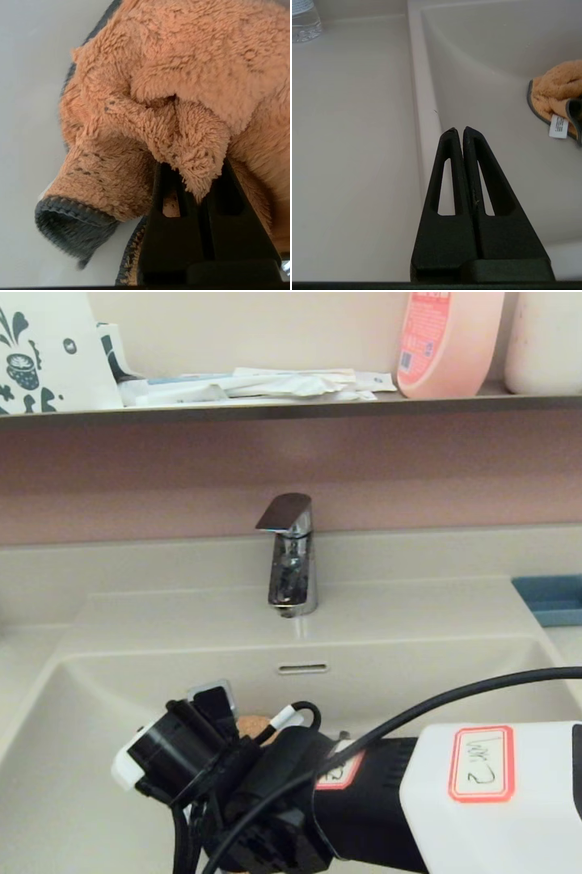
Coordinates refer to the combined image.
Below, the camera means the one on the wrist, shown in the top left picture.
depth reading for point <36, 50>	14.2 centimeters
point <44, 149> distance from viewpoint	14.8 centimeters
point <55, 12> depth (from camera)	13.8 centimeters
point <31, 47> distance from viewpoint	14.2 centimeters
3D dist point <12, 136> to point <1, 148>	0.9 centimeters
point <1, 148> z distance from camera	15.1 centimeters
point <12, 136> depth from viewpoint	15.0 centimeters
